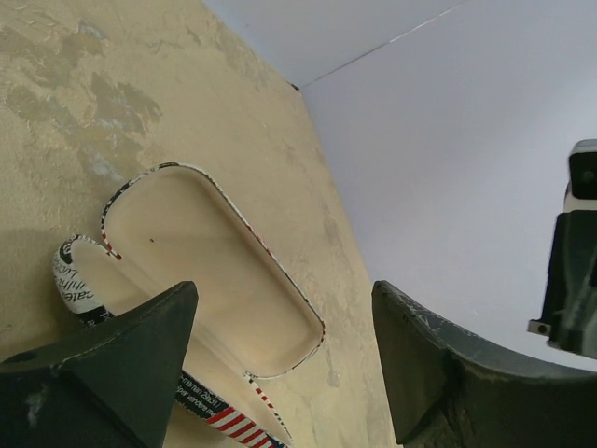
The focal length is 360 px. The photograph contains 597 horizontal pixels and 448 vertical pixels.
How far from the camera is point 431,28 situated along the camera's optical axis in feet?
2.362

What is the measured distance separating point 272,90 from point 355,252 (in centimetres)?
32.5

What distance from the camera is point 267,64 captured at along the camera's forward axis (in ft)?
1.970

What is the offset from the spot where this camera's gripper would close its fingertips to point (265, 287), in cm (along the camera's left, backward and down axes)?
(1.5, -7.0, 1.2)

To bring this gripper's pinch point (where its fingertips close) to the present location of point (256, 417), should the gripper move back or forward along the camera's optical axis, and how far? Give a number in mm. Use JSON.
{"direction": "forward", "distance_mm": 39}

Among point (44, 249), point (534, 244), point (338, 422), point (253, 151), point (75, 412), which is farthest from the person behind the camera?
point (534, 244)

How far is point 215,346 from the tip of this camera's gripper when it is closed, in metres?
0.085

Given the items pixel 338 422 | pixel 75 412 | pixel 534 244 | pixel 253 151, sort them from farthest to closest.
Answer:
pixel 534 244, pixel 253 151, pixel 338 422, pixel 75 412

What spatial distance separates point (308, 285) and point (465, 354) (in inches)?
13.64

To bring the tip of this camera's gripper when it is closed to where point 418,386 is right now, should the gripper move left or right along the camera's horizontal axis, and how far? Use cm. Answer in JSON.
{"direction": "right", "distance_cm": 3.7}

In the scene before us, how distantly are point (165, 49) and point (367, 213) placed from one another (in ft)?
1.743

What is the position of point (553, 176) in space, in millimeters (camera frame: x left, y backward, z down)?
(-456, -654, -92)

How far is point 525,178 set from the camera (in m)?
0.668

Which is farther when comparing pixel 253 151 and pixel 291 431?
pixel 253 151

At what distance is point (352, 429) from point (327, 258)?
220 millimetres

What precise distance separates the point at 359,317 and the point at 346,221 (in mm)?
220

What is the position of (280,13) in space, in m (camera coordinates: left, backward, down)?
(0.035, -0.552, -0.327)

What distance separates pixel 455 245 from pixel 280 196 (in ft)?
1.414

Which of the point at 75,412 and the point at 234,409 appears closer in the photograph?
the point at 75,412

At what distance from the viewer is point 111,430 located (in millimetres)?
80

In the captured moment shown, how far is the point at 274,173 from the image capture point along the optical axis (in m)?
0.449

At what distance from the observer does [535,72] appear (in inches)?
26.01

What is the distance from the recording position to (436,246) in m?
0.720

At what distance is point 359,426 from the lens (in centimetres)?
40.6

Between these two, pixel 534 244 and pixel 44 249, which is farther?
pixel 534 244

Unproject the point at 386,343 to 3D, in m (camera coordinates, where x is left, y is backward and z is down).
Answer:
(-0.028, -0.122, 0.039)

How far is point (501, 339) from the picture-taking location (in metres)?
0.687
